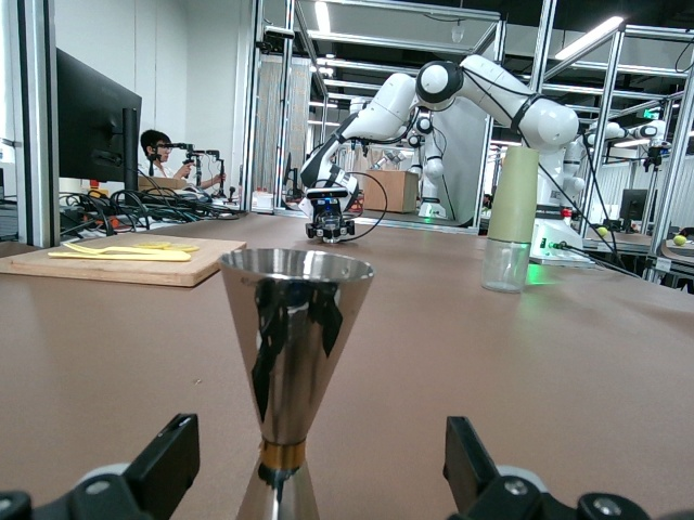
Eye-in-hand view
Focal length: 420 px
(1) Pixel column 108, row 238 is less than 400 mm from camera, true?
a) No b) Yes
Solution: a
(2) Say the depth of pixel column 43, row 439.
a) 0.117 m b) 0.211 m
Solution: b
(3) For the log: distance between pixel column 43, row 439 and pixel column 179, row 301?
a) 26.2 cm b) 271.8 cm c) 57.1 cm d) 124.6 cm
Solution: a
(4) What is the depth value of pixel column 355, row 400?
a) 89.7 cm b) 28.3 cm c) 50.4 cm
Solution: b
